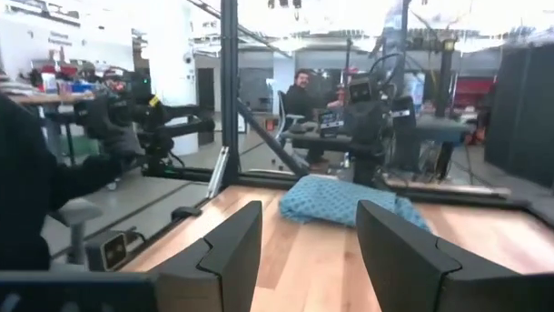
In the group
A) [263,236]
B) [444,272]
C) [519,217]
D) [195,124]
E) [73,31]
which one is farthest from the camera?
[73,31]

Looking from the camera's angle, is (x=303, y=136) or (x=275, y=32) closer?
(x=303, y=136)

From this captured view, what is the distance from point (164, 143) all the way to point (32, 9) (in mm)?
4443

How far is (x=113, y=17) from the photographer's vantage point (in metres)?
4.285

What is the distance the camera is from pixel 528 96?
350.2 centimetres

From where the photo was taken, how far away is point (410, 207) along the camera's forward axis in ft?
1.871

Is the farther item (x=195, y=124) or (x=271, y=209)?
(x=195, y=124)

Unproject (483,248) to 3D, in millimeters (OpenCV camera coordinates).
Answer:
(365, 164, 508)

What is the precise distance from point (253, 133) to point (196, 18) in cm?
422.5

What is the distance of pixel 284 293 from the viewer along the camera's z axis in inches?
15.33

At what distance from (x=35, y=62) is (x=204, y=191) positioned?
14.741ft

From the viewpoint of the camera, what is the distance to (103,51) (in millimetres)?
4315

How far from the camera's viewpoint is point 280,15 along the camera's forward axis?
4.311m

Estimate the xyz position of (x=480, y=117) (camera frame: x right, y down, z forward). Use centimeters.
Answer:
(291.2, -54.4, 414.9)

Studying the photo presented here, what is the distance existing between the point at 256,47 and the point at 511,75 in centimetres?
345.1

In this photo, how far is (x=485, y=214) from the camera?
25.84 inches

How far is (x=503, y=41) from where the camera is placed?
3845 mm

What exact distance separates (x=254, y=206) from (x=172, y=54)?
15.335ft

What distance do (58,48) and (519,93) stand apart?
19.781ft

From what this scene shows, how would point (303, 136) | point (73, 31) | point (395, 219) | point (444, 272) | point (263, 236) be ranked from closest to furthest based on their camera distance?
point (444, 272) → point (395, 219) → point (263, 236) → point (303, 136) → point (73, 31)

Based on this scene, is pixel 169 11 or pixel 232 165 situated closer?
pixel 232 165

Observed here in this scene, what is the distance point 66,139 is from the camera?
3321mm

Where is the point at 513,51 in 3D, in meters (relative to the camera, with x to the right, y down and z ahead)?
(3.047, -1.345, 3.744)
